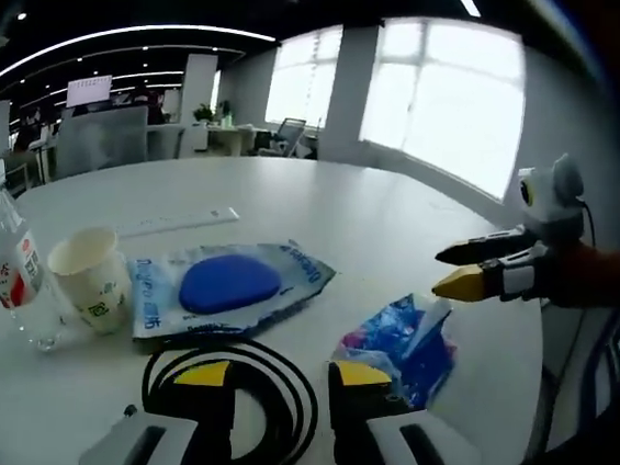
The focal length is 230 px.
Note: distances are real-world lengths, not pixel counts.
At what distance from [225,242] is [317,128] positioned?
10.485ft

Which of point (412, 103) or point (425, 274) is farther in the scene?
point (412, 103)

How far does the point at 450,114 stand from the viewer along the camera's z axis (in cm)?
171.7

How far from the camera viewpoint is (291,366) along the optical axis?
6.75 inches

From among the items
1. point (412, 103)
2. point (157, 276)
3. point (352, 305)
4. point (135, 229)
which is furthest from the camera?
point (412, 103)

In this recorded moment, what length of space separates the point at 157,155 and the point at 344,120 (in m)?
2.305

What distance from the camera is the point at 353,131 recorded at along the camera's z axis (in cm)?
261.7

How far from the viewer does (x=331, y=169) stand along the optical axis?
2.715 feet

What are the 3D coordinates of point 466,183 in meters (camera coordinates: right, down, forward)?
(1.417, -0.471, 1.720)

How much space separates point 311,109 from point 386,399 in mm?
3634

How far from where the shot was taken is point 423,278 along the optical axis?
1.043 ft

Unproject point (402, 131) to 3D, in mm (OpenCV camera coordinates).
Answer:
(1002, -1112, 2210)

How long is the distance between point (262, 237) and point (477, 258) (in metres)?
0.290

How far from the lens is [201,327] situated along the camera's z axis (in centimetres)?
17.4

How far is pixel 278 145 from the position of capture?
254.1 centimetres

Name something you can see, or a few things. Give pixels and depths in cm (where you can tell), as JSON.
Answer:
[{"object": "white table", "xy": [392, 212], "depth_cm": 54.0}, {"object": "blue flowered tissue pack", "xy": [403, 343], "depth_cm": 16.7}, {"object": "paper cup", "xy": [90, 278]}, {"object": "water bottle", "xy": [8, 267]}, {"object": "black cable coil", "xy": [282, 409]}]

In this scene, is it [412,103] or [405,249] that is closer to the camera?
[405,249]

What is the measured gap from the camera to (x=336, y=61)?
8.367 feet
